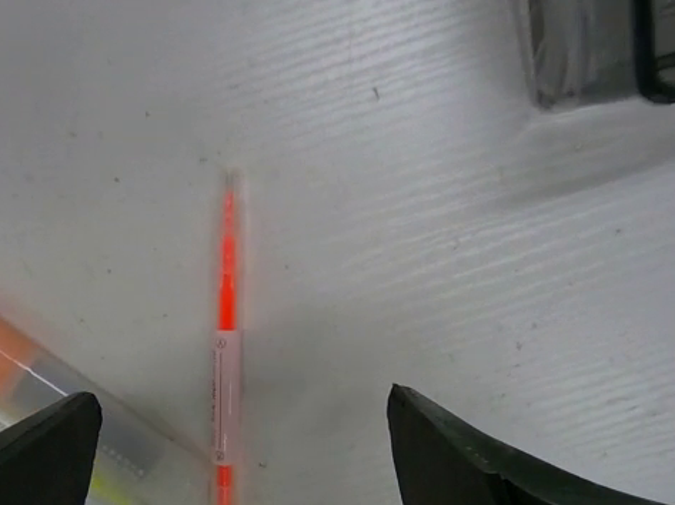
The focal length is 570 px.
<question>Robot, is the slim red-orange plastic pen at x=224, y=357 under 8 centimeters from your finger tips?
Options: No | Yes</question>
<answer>Yes</answer>
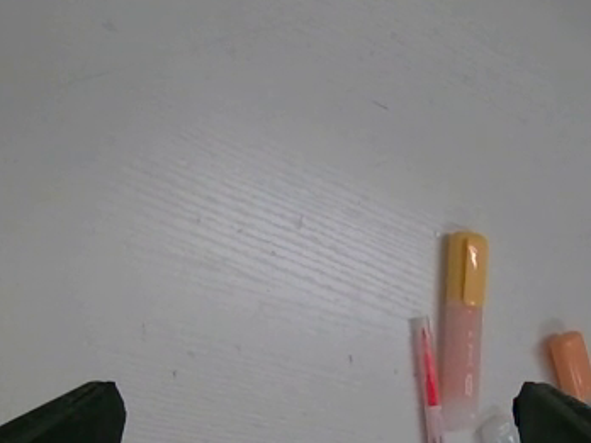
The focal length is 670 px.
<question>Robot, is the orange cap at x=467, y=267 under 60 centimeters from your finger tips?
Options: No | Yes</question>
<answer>Yes</answer>
